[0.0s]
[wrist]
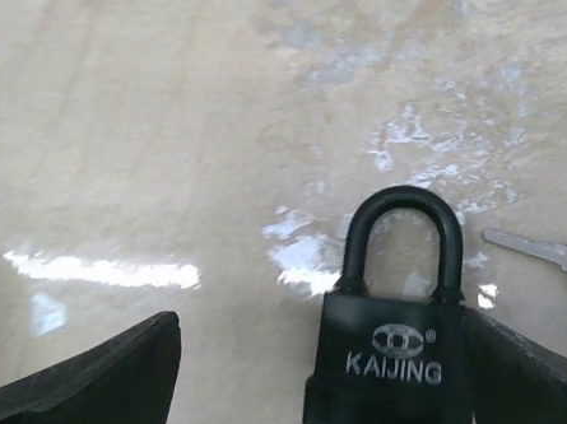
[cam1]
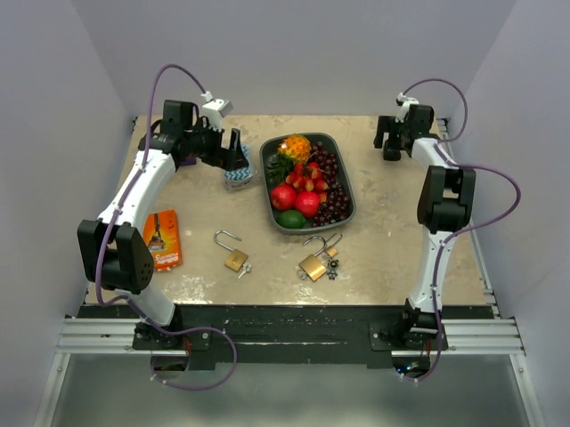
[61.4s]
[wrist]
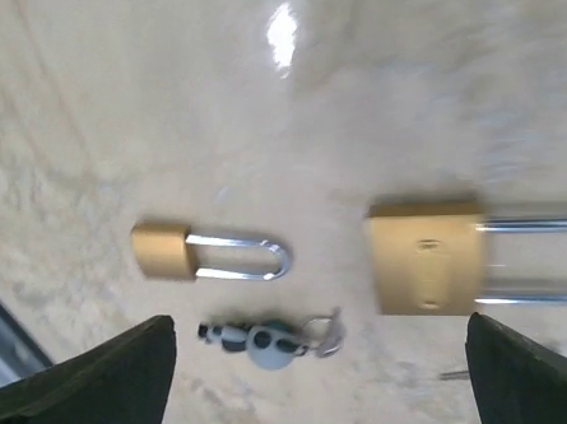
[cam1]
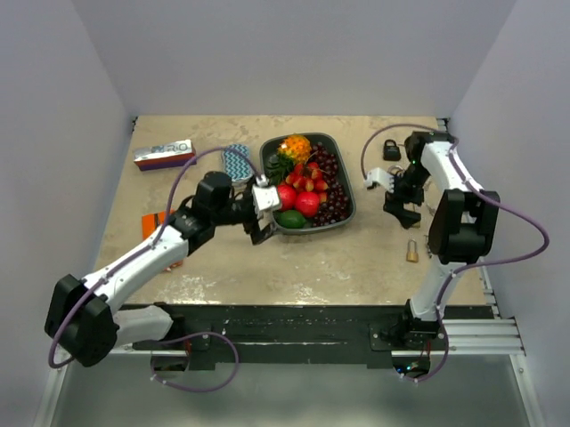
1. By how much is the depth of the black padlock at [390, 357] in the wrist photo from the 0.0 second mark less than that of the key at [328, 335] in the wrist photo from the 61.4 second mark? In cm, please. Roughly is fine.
11
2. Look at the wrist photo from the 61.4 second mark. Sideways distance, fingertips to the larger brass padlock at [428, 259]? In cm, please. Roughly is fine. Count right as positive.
4
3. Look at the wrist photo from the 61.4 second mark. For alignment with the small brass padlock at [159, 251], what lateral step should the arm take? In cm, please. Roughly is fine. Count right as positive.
-8
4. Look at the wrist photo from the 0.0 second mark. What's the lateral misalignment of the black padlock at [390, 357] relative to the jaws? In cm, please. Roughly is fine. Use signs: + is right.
2
